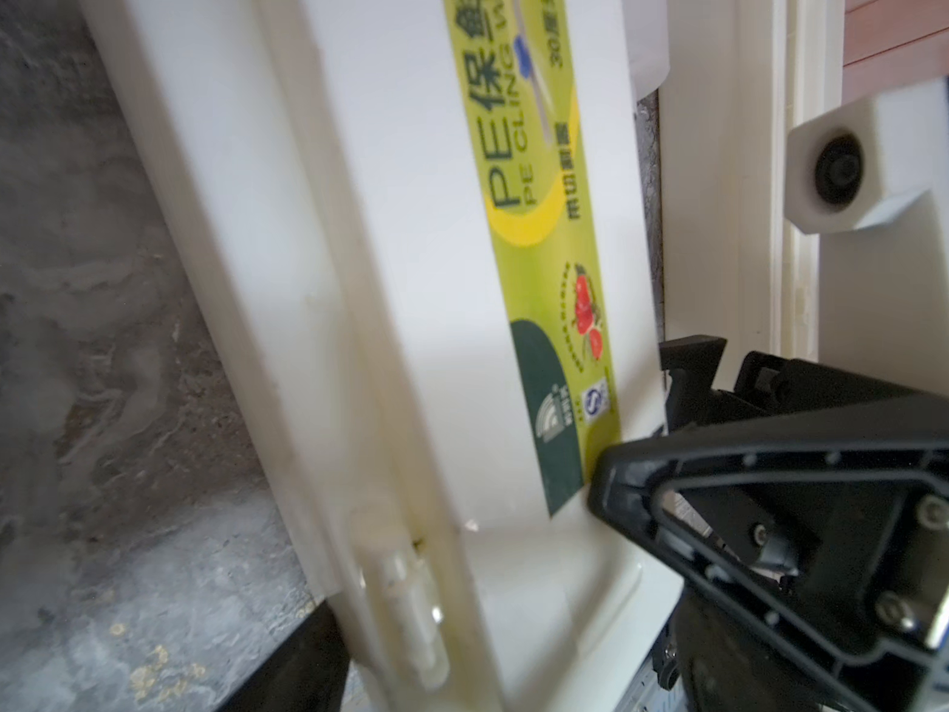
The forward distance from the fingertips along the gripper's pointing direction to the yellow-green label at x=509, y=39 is 21 millimeters.
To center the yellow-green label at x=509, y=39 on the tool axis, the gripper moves 1 millimeter to the left and 104 millimeters up.
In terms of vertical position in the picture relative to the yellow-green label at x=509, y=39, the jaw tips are further down.
